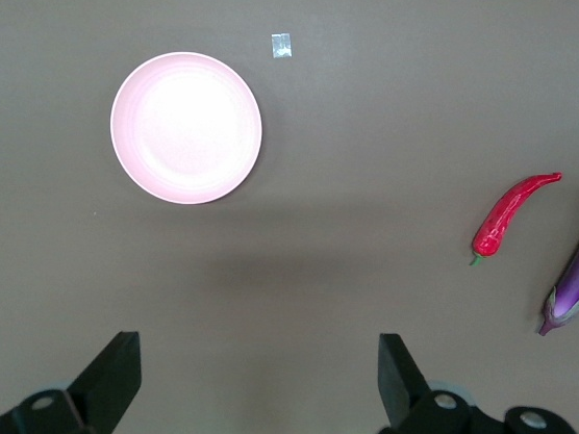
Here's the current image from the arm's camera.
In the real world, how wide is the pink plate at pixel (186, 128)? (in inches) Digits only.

7.8

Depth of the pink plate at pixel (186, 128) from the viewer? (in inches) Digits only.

21.4

